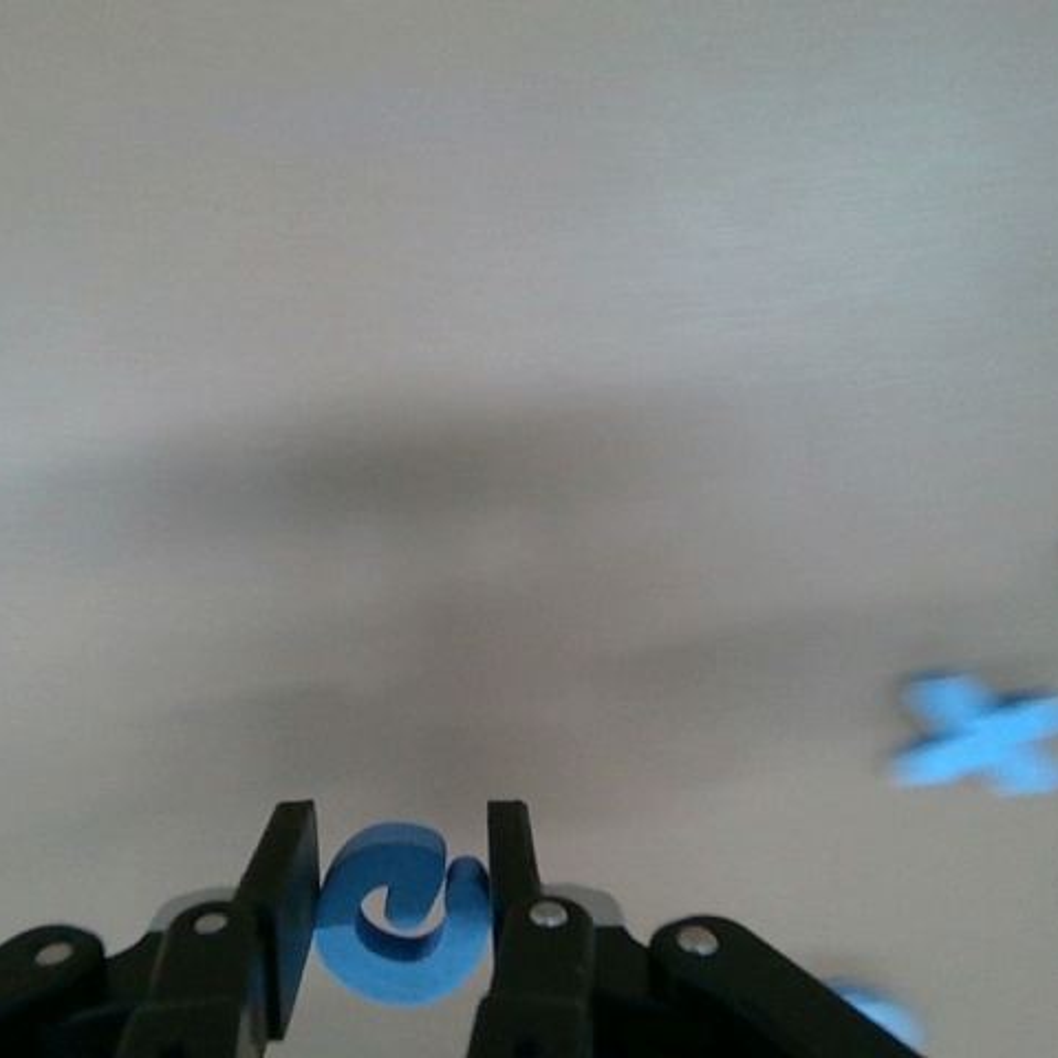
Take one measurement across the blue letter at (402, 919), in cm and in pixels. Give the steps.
Physical size ≈ 3.1 cm
Edge pixels: (375, 1002), (433, 828)
Size in the image = sqrt((433 - 375)^2 + (1002 - 828)^2) = 183 px
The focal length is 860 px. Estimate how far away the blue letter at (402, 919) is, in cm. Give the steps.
Distance = focal length * physical size / size in the image = 860 * 3.1 / 183 = 14.6 cm
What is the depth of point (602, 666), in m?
0.221
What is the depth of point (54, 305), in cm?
21.9
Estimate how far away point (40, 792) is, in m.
0.250
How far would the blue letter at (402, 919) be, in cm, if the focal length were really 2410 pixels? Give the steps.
Distance = focal length * physical size / size in the image = 2410 * 3.1 / 183 = 40.8 cm
